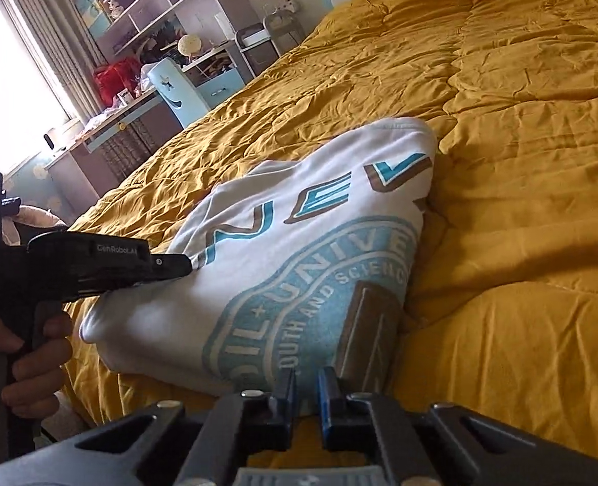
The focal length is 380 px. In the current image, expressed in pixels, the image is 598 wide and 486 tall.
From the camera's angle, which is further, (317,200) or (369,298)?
(317,200)

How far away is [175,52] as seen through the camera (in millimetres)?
2266

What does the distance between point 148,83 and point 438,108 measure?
2182 millimetres

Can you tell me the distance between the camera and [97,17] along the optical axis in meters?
2.150

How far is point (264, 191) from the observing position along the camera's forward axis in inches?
15.78

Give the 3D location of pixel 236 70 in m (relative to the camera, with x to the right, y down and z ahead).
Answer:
(-0.345, -0.953, 1.952)

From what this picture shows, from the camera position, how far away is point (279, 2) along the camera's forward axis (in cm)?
196.6

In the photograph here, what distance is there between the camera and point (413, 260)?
0.755ft

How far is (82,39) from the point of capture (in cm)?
223.7

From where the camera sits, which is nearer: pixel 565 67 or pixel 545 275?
pixel 545 275

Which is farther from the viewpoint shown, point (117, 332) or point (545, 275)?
point (117, 332)

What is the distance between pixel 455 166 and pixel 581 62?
0.365 metres

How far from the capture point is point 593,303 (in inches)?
5.26

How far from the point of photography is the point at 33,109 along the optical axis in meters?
2.144

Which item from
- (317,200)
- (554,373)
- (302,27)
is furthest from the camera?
(302,27)

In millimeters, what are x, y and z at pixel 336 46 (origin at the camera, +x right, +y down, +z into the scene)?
(138, -777, 1366)

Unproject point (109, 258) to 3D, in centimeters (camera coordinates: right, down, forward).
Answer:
(-11.8, 0.7, 21.8)

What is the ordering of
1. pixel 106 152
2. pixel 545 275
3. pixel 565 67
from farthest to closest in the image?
pixel 106 152 → pixel 565 67 → pixel 545 275

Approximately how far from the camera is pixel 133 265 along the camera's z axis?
0.236 metres

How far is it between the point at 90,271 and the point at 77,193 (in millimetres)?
2322

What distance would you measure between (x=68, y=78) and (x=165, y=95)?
1.402 metres

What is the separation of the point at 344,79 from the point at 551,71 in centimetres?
48.1

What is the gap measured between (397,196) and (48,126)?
2.852 m
